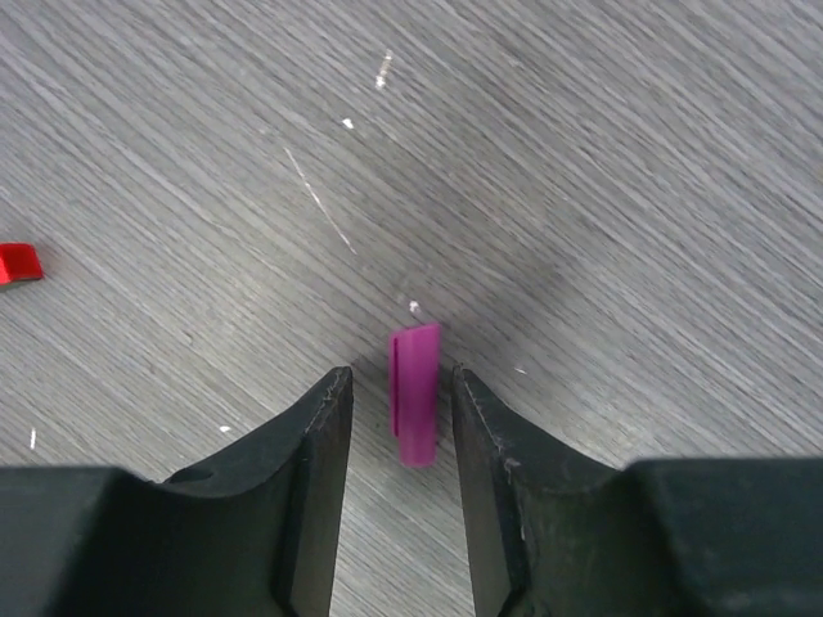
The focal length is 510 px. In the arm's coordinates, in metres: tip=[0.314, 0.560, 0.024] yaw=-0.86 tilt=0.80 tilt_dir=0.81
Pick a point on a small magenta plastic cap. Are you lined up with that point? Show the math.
Small magenta plastic cap: at (416, 346)
Where the gripper would land if it went straight down: (397, 374)
Offset right in the image ≈ 0.006 m
Offset up in the image ≈ 0.010 m
Image right, in the arm's axes = (cos(yaw), sin(yaw)) = (cos(-0.86), sin(-0.86)) = (0.652, -0.758)
Image up, in the arm's axes = (-sin(yaw), cos(yaw)) = (0.758, 0.652)
Move = offset right * image right + offset up * image up = 0.006 * (0.652, -0.758) + 0.010 * (0.758, 0.652) = (0.011, 0.002) m
Target = tip + move = (0.314, 0.560) + (0.011, 0.002) = (0.325, 0.562) m
Distance to move = sqrt(0.011^2 + 0.002^2) = 0.011 m
Lined up (within 0.02 m)? 0.011 < 0.02, so yes
